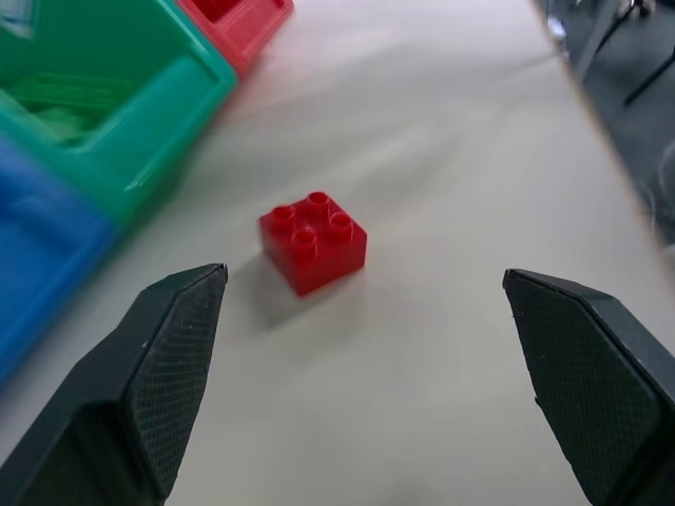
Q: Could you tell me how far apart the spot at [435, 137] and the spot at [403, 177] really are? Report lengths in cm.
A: 4.3
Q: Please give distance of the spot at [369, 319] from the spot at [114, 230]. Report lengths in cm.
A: 10.6
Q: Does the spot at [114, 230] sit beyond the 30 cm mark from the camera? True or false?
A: False.
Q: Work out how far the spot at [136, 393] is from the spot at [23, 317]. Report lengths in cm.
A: 9.5
